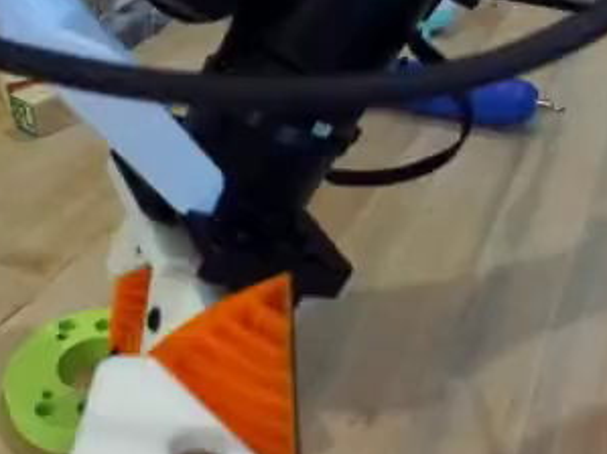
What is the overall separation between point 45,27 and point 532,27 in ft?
2.480

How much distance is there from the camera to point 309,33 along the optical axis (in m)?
0.242

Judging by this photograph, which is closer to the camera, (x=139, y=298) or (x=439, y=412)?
(x=139, y=298)

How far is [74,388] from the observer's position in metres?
0.347

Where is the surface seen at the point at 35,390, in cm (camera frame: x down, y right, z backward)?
(7.8, -12.8, -34.7)

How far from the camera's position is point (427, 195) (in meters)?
0.545

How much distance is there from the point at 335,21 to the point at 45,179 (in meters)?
0.361

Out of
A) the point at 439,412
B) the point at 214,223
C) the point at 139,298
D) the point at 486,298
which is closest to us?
the point at 214,223

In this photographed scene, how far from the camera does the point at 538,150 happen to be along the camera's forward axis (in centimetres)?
61.1

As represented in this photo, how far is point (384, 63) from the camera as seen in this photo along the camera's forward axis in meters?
0.256

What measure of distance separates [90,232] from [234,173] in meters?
0.256

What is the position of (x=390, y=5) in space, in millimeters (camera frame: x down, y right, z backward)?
(-71, 28, -241)

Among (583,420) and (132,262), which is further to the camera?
(583,420)

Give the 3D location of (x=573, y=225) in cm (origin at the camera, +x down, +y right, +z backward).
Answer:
(0.0, 18.9, -52.1)

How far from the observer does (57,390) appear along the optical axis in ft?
1.139

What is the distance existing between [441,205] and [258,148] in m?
0.302

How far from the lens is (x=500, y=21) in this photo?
874 mm

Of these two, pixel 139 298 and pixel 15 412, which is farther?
pixel 15 412

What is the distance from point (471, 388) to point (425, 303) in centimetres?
7.1

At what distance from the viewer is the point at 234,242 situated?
250 millimetres

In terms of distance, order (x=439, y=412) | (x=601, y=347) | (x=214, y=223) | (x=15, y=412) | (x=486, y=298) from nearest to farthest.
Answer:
(x=214, y=223) → (x=15, y=412) → (x=439, y=412) → (x=601, y=347) → (x=486, y=298)

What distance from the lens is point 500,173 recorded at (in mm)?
576
